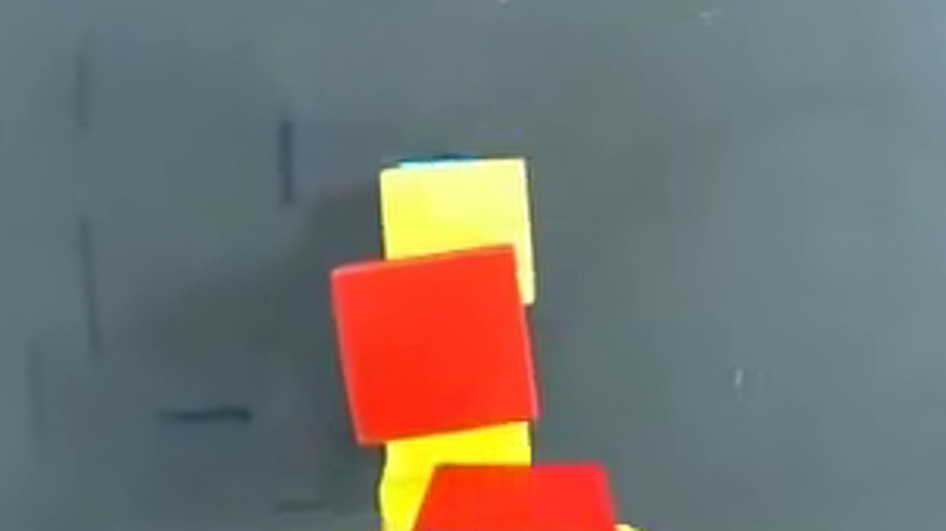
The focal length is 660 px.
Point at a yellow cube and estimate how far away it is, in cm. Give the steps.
Position in the image: (441, 207)
Opposite edges: (385, 232), (529, 232)
Apparent size = 529 - 385 = 144 px
Real size ≈ 3.0 cm
Depth = focal length × real size / apparent size = 660 × 3.0 / 144 = 13.8 cm
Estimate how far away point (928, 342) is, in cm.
24.5
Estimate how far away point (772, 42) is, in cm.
23.1
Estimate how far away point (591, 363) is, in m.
0.230
